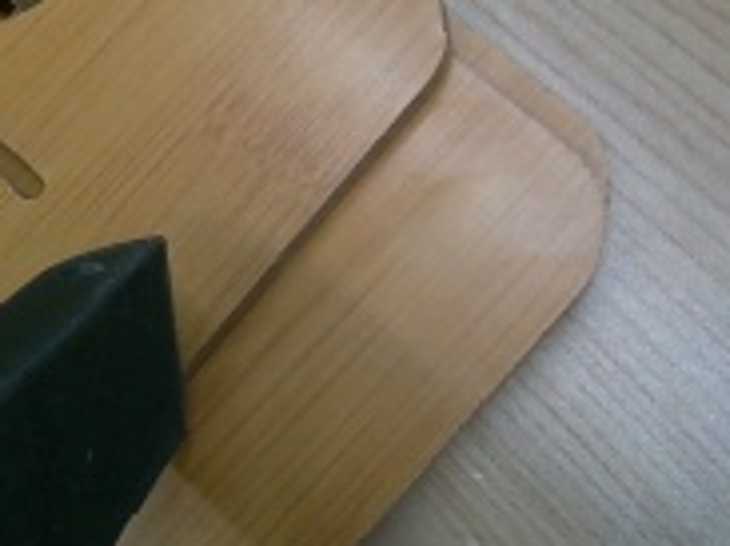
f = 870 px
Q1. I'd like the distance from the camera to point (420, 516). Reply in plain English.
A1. It's about 4.1 inches away.

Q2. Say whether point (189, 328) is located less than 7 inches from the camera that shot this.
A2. Yes.

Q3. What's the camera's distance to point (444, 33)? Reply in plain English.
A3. I'd estimate 4.5 inches.

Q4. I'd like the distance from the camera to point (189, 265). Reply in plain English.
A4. 4.3 inches.

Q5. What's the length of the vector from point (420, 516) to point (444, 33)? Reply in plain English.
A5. Around 2.4 inches.

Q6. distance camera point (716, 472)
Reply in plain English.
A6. Close to 3.9 inches.

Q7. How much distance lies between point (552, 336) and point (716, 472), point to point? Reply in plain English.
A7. My estimate is 1.0 inches.

